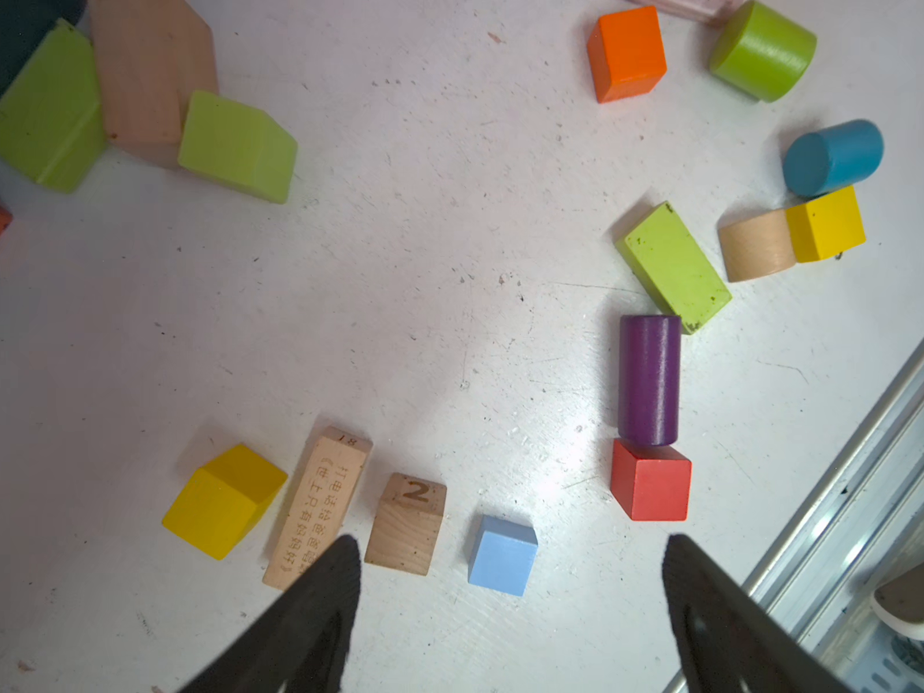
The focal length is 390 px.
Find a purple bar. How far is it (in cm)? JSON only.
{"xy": [649, 333], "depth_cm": 18.4}
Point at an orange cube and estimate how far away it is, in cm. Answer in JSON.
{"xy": [626, 39], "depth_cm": 17.9}
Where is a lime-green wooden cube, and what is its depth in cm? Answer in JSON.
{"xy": [237, 148], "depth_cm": 15.7}
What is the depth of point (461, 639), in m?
0.21
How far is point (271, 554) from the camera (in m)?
0.20
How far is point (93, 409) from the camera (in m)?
0.18
